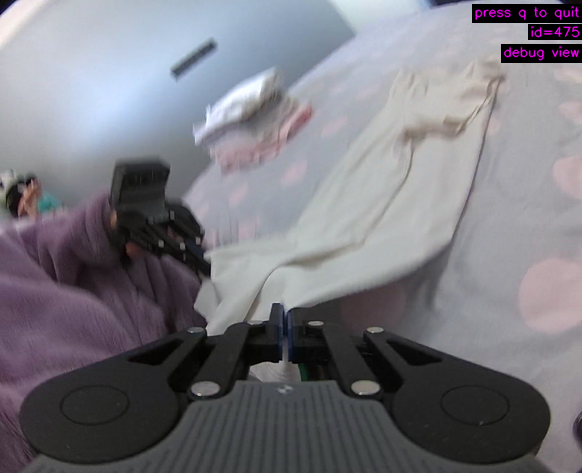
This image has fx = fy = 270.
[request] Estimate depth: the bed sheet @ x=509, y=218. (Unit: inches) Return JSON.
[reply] {"estimate_in": 7.7}
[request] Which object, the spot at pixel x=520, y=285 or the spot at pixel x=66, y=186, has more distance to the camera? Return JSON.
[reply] {"estimate": "spot at pixel x=66, y=186"}
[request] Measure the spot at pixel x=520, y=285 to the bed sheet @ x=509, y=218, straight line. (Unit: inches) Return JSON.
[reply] {"estimate_in": 2.8}
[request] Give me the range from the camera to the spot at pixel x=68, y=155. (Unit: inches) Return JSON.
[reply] {"estimate_in": 57.1}
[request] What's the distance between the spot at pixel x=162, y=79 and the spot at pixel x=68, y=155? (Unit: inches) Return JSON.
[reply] {"estimate_in": 35.3}
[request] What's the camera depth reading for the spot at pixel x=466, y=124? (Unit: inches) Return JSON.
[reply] {"estimate_in": 11.9}
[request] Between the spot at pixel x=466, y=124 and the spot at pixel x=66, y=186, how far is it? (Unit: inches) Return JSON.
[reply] {"estimate_in": 89.7}
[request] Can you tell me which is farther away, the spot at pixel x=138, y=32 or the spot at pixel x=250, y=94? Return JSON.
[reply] {"estimate": "spot at pixel x=138, y=32"}
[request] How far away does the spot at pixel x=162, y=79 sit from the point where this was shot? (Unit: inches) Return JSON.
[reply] {"estimate_in": 60.9}
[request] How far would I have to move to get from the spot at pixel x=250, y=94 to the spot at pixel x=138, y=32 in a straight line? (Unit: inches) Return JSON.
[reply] {"estimate_in": 67.1}
